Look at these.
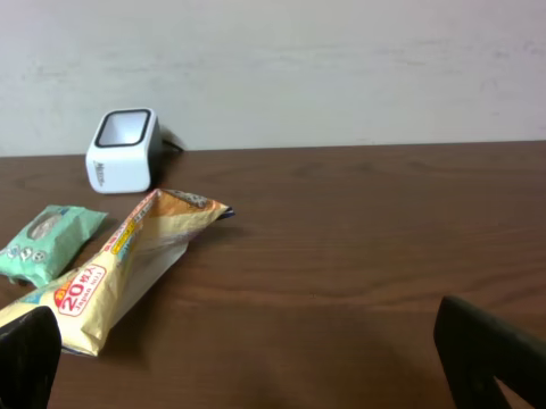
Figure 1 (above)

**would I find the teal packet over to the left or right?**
Left

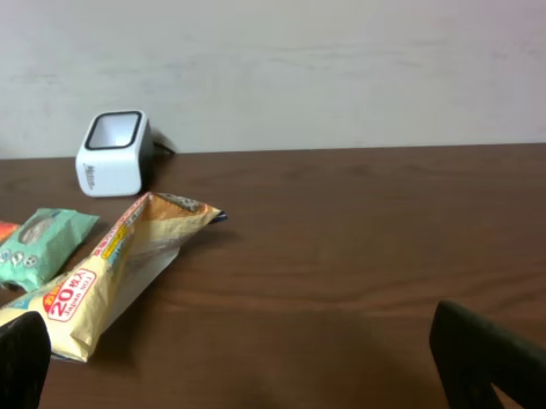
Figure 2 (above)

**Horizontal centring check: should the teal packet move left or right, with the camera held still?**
Right

